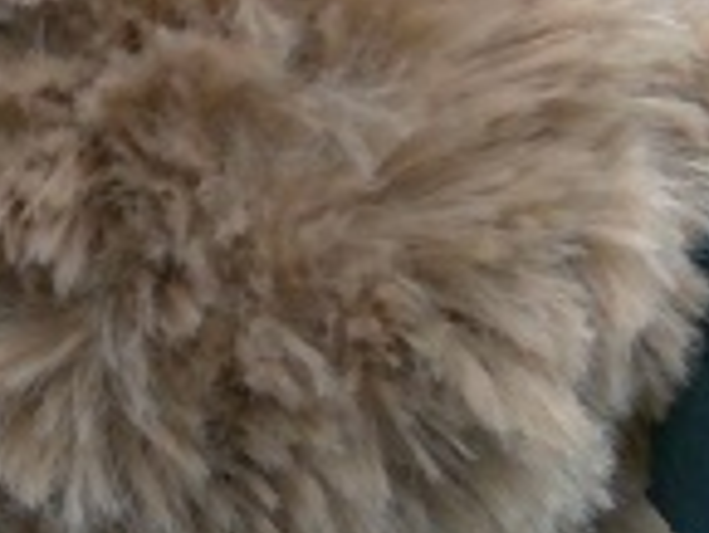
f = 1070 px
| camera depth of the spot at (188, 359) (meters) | 0.075 |
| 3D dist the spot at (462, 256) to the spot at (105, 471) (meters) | 0.029 |
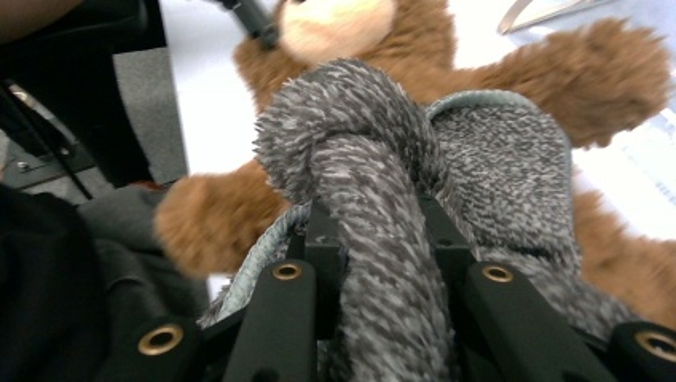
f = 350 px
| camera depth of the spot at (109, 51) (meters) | 0.388 |
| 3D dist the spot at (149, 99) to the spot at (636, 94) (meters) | 1.514 |
